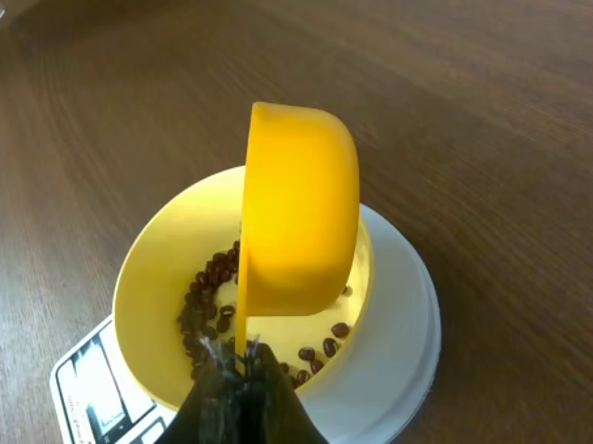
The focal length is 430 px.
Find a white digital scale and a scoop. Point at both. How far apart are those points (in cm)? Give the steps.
White digital scale: pixel (361, 409), depth ≈ 18.1 cm
Scoop: pixel (299, 217), depth ≈ 10.1 cm
Gap in the image plane ≈ 9.2 cm
Depth gap = 18.1 - 10.1 = 8.0 cm
Total distance = sqrt(gap in the image plane^2 + depth gap^2) = sqrt(9.2^2 + 8.0^2) = 12.2 cm
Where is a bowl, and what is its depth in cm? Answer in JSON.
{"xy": [192, 230], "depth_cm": 23.0}
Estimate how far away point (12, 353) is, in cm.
31.1
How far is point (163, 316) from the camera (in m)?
0.214
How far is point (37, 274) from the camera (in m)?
0.350
